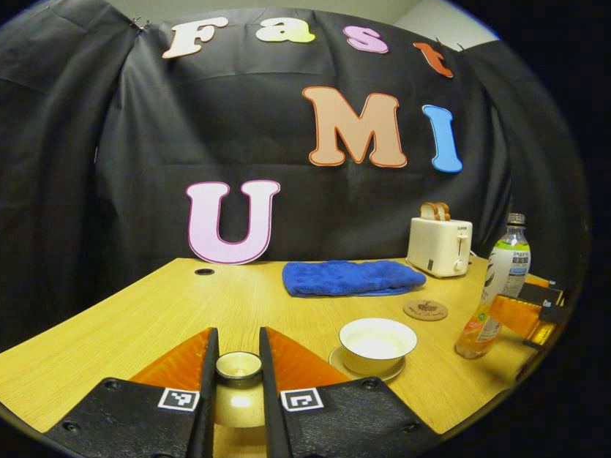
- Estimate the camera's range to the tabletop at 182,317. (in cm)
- 30.8 centimetres.
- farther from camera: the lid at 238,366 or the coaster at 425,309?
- The coaster.
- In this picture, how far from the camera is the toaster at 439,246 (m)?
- 0.542 metres.
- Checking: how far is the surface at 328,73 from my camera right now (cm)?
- 68.7 centimetres.
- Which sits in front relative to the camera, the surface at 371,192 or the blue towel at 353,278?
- The blue towel at 353,278.
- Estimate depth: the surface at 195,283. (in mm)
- 483 millimetres.
